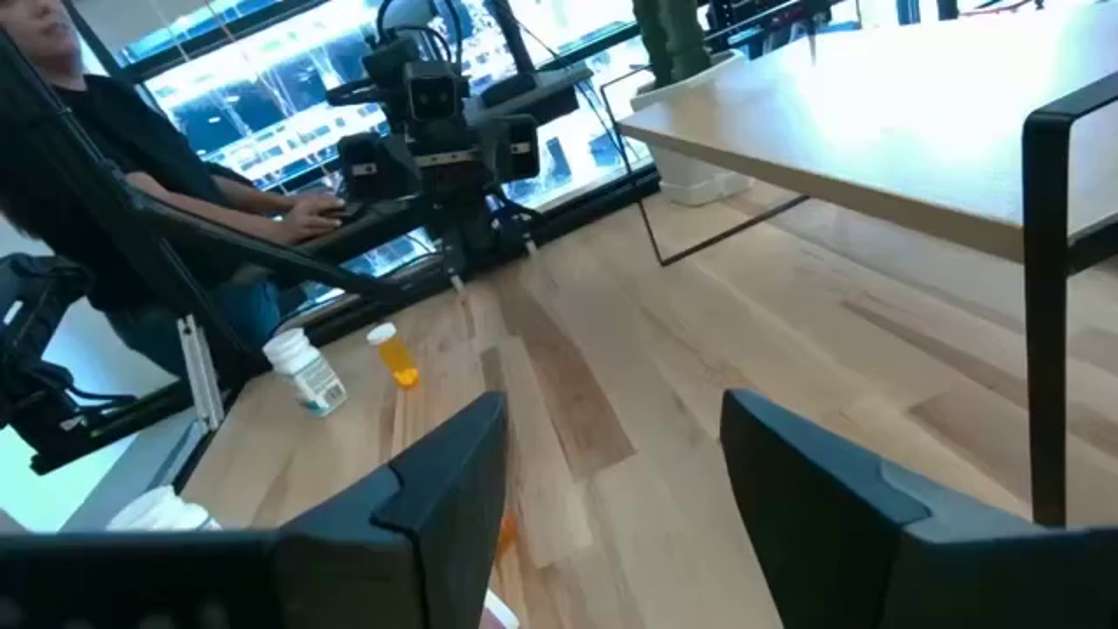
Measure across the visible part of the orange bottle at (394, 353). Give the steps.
True span ≈ 6.3 cm
Edges: (377, 328), (415, 383)
Apparent span = √((415 - 377)² + (383 - 328)²) = 67 px
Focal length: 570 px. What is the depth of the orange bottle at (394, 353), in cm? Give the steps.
Depth = focal length × true span / apparent span = 570 × 6.3 / 67 = 53.6 cm
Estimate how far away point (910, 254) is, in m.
0.418
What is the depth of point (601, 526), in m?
0.310
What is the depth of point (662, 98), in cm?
48.0
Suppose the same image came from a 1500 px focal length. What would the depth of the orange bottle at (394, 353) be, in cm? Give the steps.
Depth = focal length × true span / apparent span = 1500 × 6.3 / 67 = 141.0 cm
